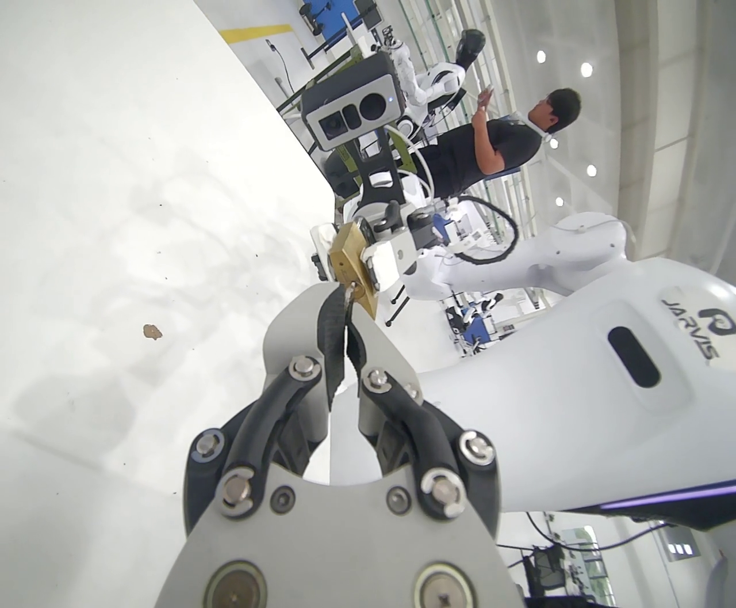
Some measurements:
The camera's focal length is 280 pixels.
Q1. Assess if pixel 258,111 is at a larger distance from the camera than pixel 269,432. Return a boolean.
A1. true

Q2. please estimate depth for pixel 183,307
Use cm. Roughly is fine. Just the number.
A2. 24

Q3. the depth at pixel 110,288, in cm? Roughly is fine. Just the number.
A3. 19

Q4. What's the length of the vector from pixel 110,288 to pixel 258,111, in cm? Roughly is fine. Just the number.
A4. 46

